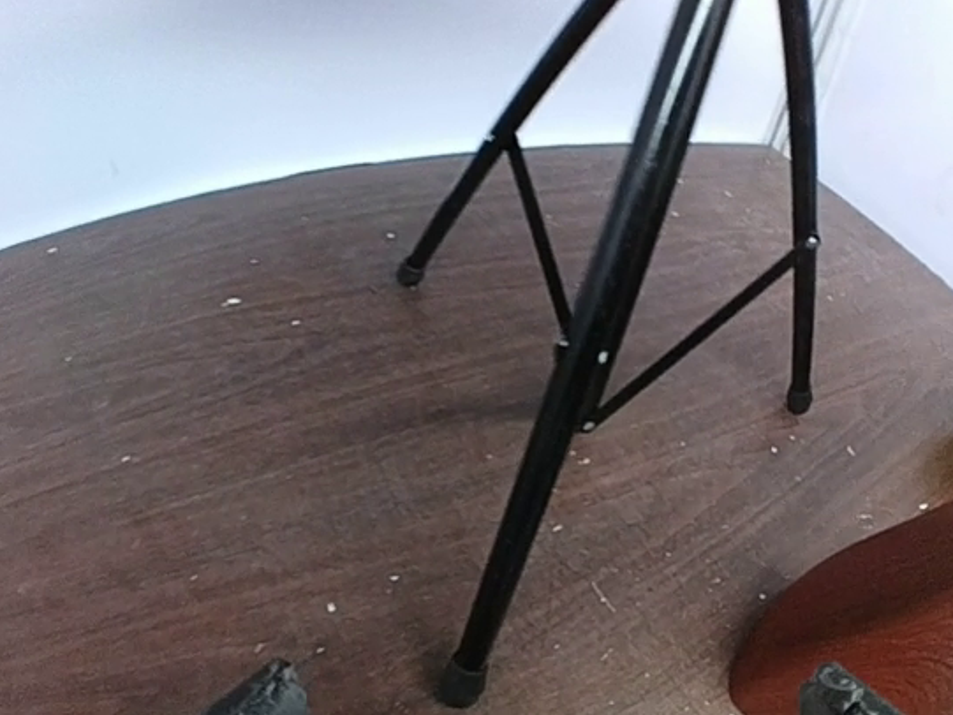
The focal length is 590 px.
- If you counted objects on each side of the photo's vertical midline, which side's count, right or left, would include the tripod leg at (650,168)?
- Right.
- Which side of the image is free of the tripod leg at (650,168), left or right?
- Left.
